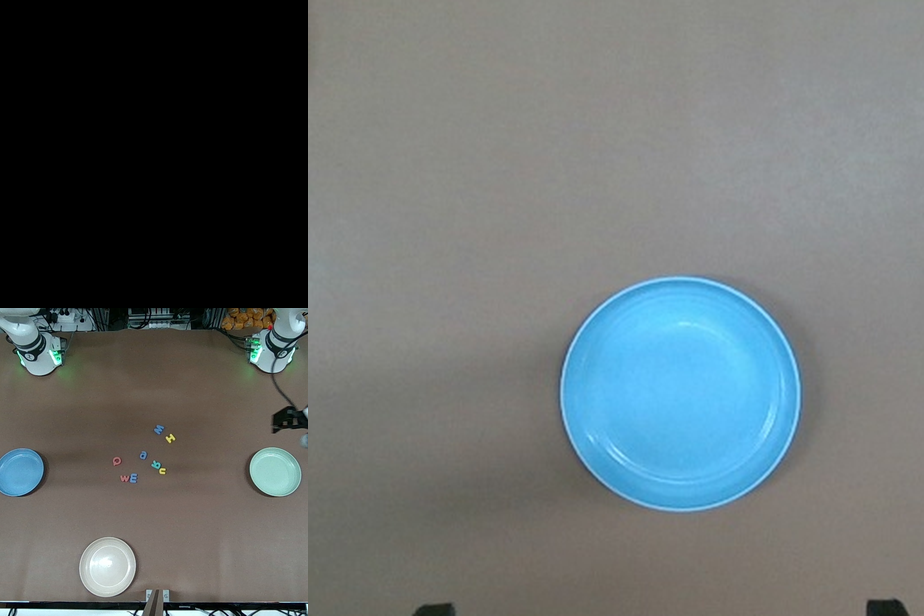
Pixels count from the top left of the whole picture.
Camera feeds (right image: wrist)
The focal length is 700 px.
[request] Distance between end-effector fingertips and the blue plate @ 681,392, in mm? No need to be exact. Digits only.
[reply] 428
